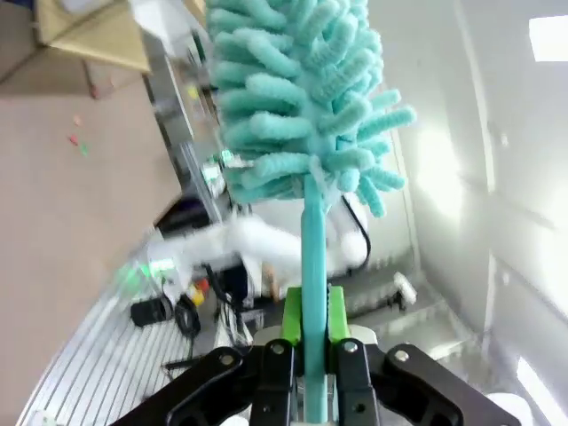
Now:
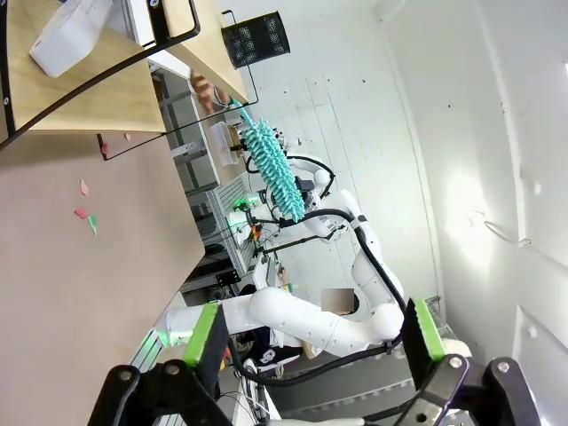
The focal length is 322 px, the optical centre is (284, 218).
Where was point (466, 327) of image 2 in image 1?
[440, 274]
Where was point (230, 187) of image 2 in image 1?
[204, 143]
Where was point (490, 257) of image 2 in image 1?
[461, 208]
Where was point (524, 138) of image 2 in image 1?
[490, 91]
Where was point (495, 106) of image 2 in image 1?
[463, 61]
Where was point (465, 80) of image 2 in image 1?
[434, 37]
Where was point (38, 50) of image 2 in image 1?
out of view
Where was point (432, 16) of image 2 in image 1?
out of view
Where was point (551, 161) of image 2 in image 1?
[517, 113]
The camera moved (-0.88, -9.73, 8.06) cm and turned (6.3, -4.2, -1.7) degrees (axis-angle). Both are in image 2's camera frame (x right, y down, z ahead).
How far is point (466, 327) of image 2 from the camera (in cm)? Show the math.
Same point in image 1: (440, 274)
Lens distortion: too large to triangulate
Estimated depth: about 316.2 cm
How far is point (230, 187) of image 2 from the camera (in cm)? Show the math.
Same point in image 1: (204, 143)
Lens distortion: small
Corrected for the turn = (204, 143) rotated by (-6.3, 4.2, 1.7) degrees = (232, 178)
Disparity in y = 178 - 187 = -9 px, too small to triangulate
Estimated depth: about 230.5 cm
